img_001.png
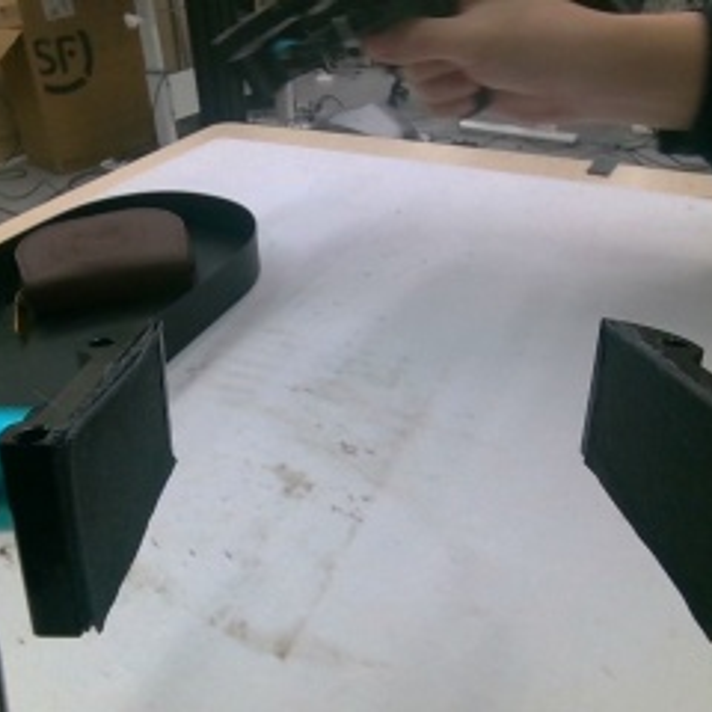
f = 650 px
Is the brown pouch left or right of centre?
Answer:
left
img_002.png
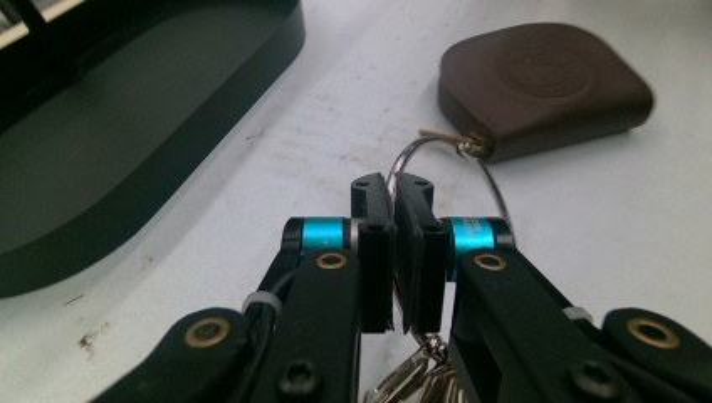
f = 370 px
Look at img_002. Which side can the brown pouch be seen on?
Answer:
right
